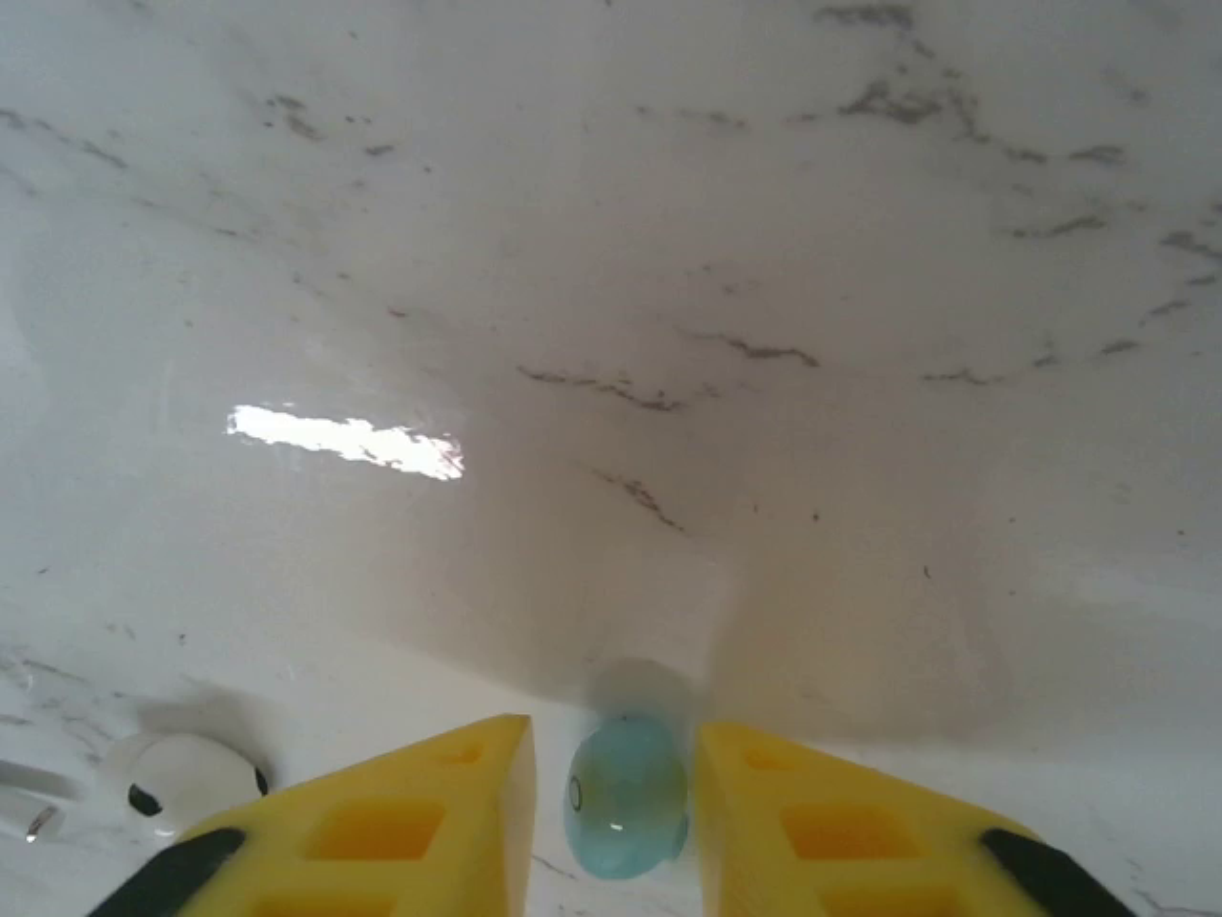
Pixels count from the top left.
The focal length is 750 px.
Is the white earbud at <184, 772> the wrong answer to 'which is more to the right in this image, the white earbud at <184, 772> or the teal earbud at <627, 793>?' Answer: yes
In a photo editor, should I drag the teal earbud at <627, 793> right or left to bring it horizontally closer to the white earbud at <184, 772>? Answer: left
